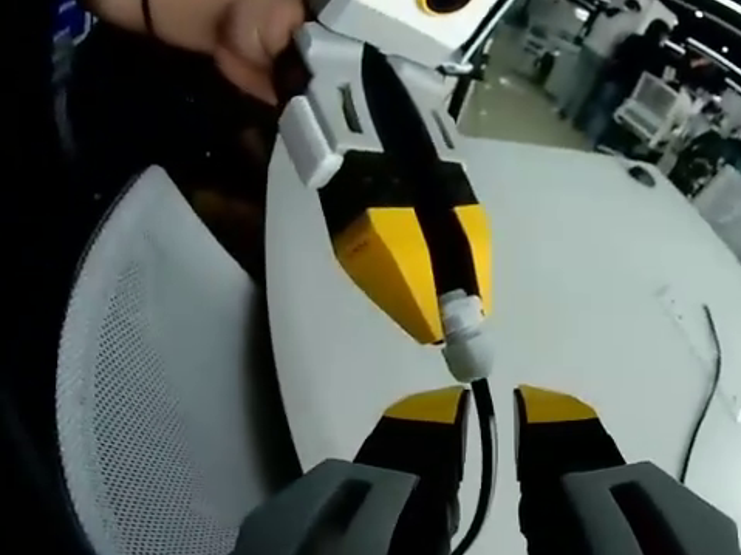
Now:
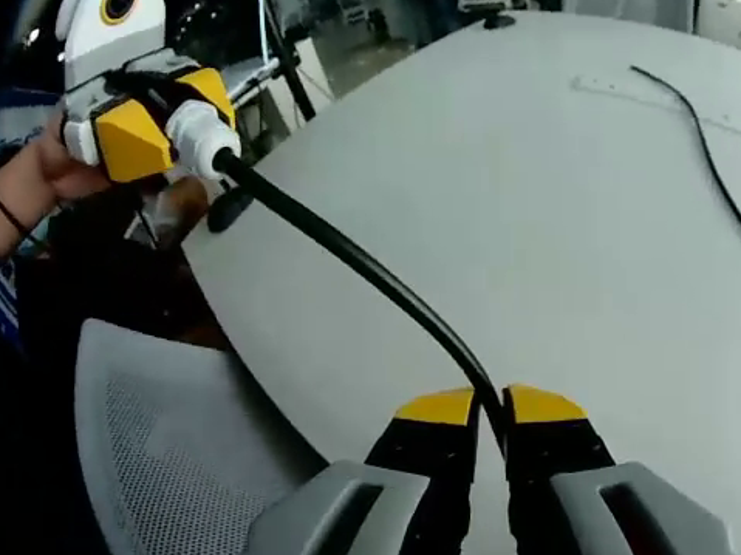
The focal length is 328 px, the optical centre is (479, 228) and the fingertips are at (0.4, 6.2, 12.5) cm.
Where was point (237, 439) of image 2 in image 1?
[221, 367]
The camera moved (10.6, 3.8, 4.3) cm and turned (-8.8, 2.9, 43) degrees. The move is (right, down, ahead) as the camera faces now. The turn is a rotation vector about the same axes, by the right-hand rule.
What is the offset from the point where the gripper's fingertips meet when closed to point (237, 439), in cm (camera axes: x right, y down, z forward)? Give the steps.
In image 1: (221, 367)
Lens distortion: too large to triangulate
Depth ~ 17.8 cm
Right of the camera ~ -20.9 cm
Down from the camera ~ 18.3 cm
From the fingertips = (right, down, depth) - fingertips = (-20.9, 18.3, 17.8) - (0.4, 6.2, 12.5) = (-21.3, 12.1, 5.3) cm
Would the fingertips close on that exact spot? no
